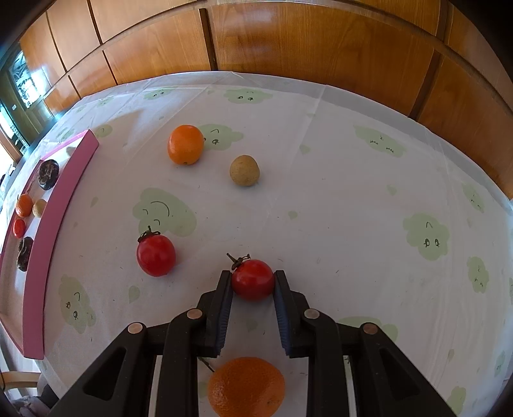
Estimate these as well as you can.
- width across the round tan fruit seen at 244,170 (mm): 24
- camera range to the pebbled orange seen at 246,389 (mm): 67
- dist the round tan fruit seen at 244,170 to the counter seen at 337,199 (mm): 78
